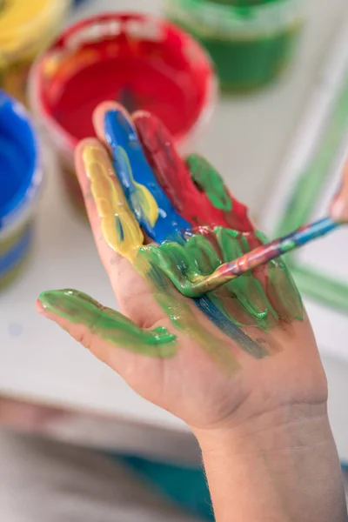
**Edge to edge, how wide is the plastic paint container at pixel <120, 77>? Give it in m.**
0.09 m

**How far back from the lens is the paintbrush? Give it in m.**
0.28 m

